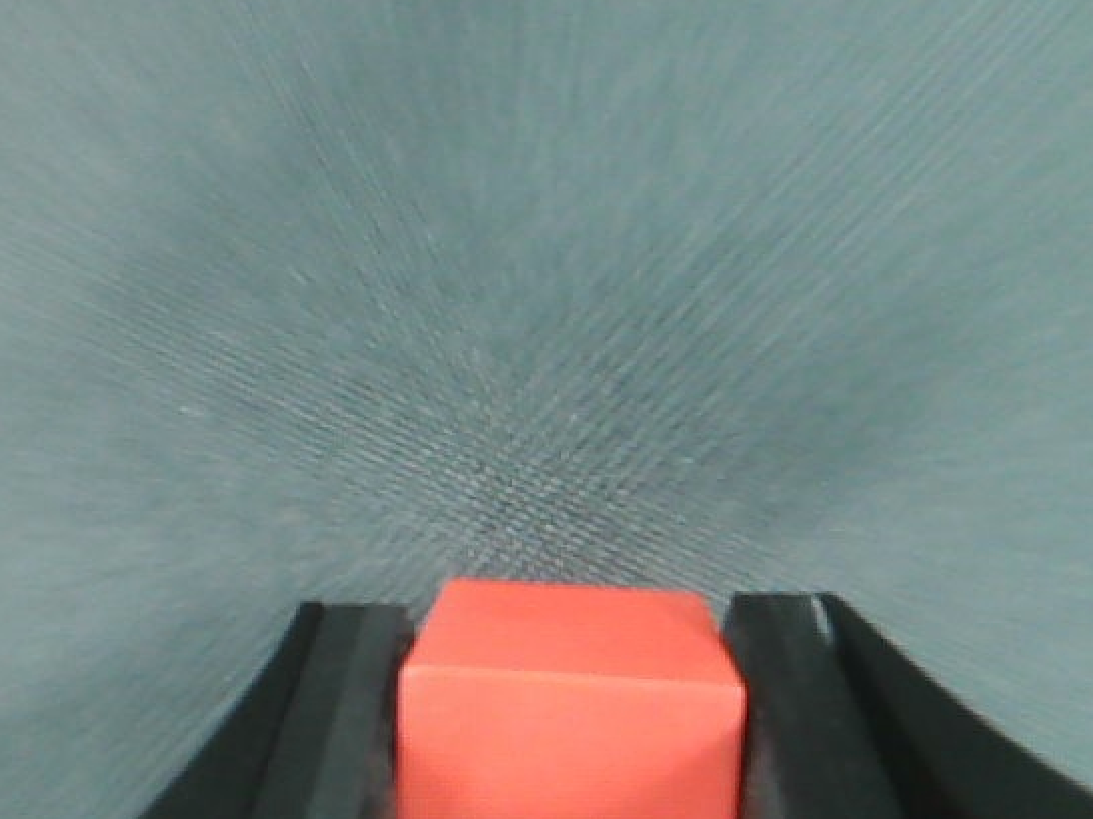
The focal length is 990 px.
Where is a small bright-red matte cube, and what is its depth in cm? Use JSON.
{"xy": [571, 725], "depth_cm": 9.7}
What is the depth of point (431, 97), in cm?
16.5
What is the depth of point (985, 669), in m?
0.167
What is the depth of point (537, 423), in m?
0.162
